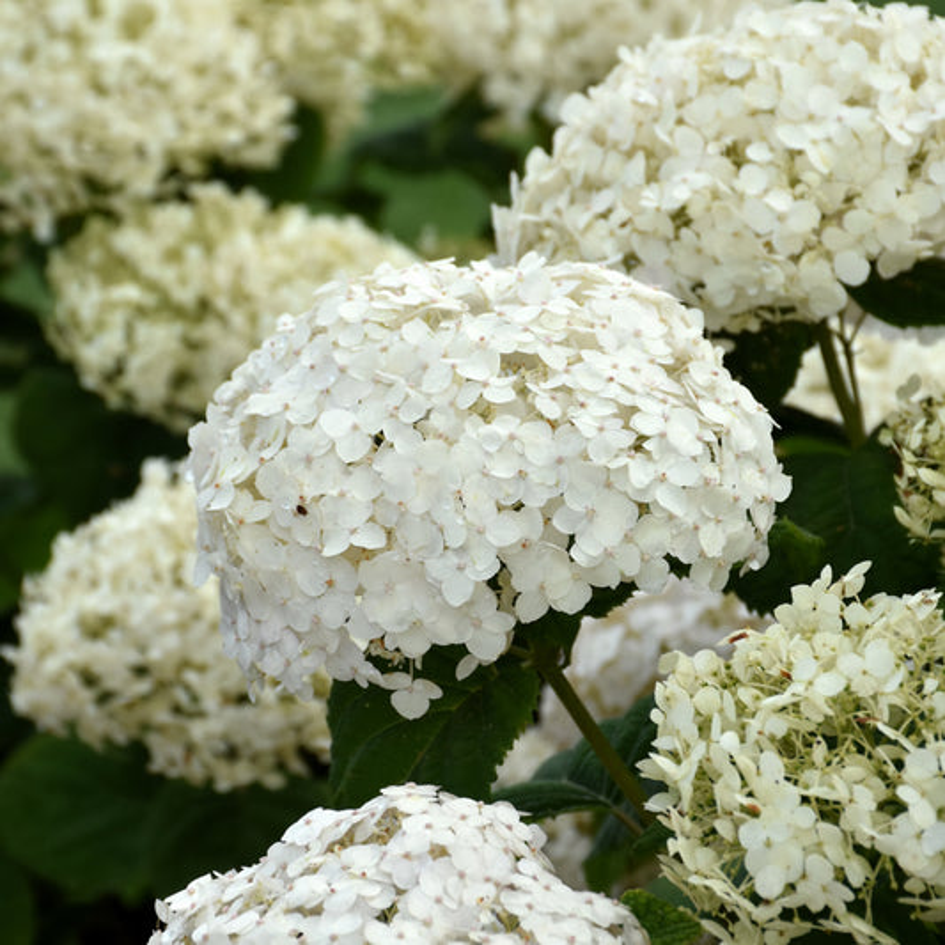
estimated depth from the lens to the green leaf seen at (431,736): 81.4 cm.
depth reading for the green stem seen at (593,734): 82.0 cm.
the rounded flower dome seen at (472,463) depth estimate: 72.4 cm.
